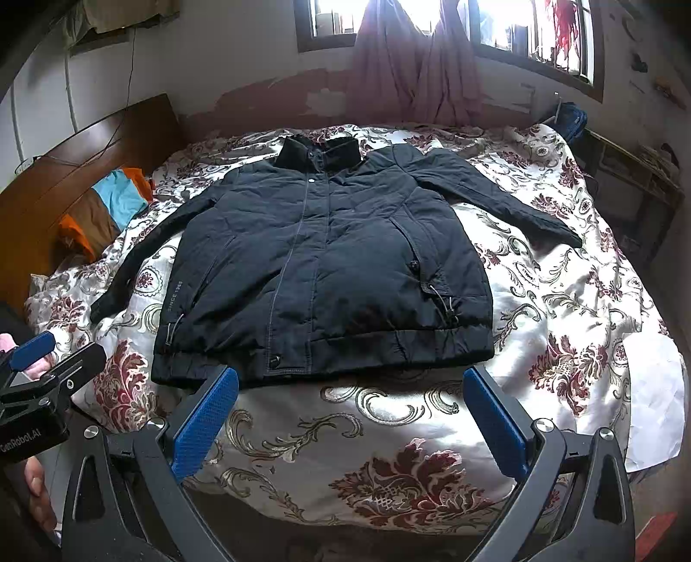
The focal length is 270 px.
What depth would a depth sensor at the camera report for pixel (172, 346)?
0.299 m
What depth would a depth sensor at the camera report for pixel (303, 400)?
0.283 m
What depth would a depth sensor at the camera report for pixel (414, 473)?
0.229 m
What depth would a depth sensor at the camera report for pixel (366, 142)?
0.891 m
